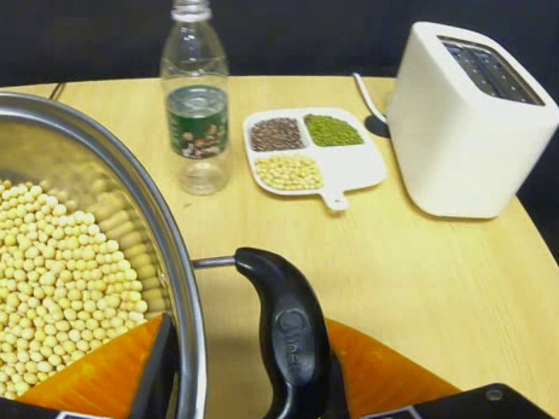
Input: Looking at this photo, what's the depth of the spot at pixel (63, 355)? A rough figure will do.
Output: About 6 in.
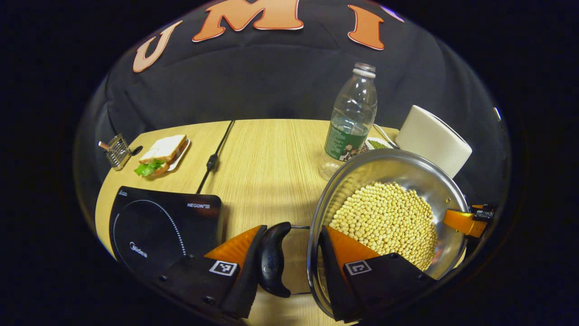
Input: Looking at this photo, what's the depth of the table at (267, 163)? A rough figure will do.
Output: About 10 in.
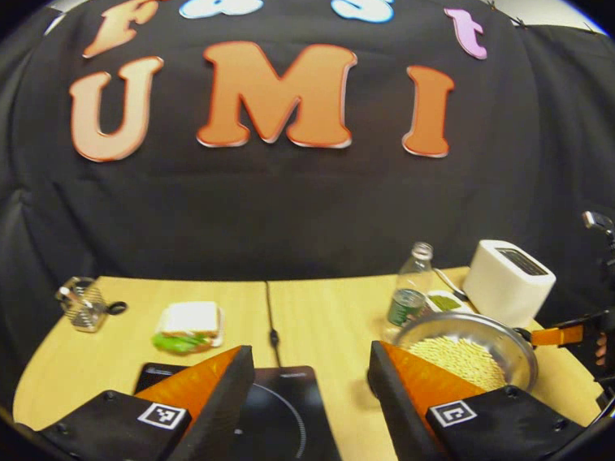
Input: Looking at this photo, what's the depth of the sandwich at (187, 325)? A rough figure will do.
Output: About 16 in.
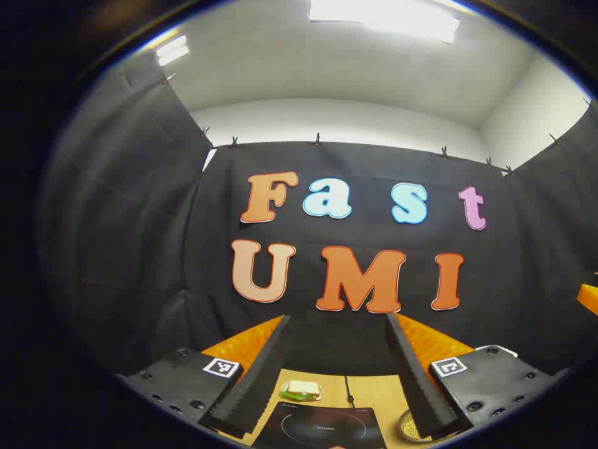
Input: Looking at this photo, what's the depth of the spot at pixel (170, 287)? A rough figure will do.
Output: About 29 in.
